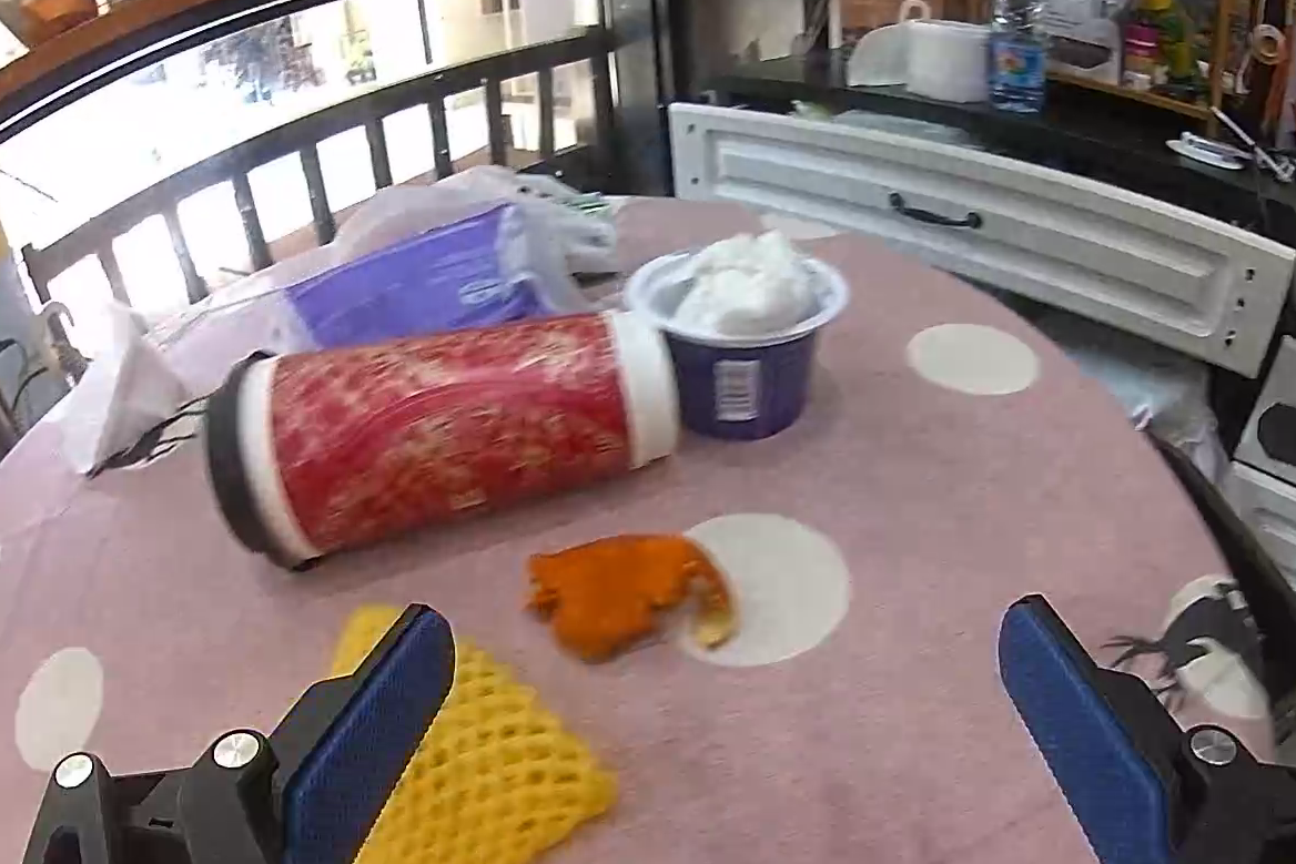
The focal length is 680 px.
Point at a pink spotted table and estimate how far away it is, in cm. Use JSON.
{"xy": [838, 832], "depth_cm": 16.2}
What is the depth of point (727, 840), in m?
0.162
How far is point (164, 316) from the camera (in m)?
0.879
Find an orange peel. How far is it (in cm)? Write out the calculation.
Position in the image: (624, 592)
Endpoints: (622, 535), (636, 644)
Size in the image = √((636 − 622)² + (644 − 535)²) = 110 px
Physical size ≈ 3.6 cm
Depth = focal length × physical size ÷ size in the image = 680 × 3.6 ÷ 110 = 22.3 cm
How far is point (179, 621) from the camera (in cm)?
21.3
